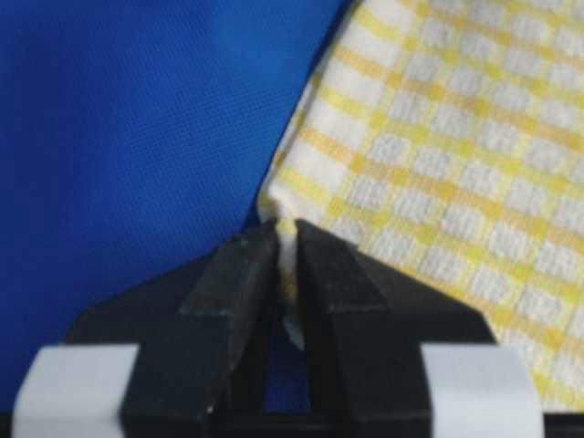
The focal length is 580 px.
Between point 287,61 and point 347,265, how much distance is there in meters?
0.083

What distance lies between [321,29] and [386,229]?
6.5 centimetres

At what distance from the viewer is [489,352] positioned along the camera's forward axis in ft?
0.256

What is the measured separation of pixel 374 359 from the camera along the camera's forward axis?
0.081 metres

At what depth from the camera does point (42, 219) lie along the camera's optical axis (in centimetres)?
17.2

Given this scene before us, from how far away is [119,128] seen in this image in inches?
6.91

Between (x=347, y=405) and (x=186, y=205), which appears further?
(x=186, y=205)

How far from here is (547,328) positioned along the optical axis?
0.500 feet

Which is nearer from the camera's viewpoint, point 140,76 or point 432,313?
point 432,313

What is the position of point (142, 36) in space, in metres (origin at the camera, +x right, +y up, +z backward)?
(-0.044, 0.056, -0.182)

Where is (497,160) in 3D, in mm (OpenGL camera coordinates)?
(63, 16, -168)

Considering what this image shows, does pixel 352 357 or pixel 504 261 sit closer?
pixel 352 357

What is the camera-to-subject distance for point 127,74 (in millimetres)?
179

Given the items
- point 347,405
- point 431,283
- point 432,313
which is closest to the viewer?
point 347,405

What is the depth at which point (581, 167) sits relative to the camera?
165 millimetres

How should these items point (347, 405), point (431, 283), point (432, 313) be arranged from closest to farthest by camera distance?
1. point (347, 405)
2. point (432, 313)
3. point (431, 283)

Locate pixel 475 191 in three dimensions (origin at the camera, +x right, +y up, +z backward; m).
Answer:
(0.055, 0.007, -0.166)

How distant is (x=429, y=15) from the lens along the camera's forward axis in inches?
7.19

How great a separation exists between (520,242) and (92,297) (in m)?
0.121

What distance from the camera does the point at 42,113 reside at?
0.180 meters

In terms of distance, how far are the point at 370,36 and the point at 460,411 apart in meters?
0.134

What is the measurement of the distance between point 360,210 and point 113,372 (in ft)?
0.346

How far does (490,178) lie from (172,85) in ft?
0.322
